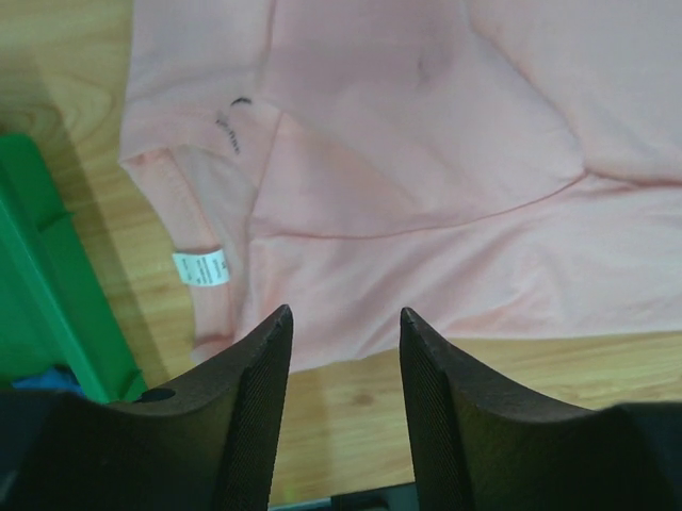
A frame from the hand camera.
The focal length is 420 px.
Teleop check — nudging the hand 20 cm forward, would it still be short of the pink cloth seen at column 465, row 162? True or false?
false
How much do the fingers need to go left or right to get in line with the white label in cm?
left by 9.7 cm
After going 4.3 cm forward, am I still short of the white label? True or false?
true
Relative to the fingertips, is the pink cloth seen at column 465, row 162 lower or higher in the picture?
higher
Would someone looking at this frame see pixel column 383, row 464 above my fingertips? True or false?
false
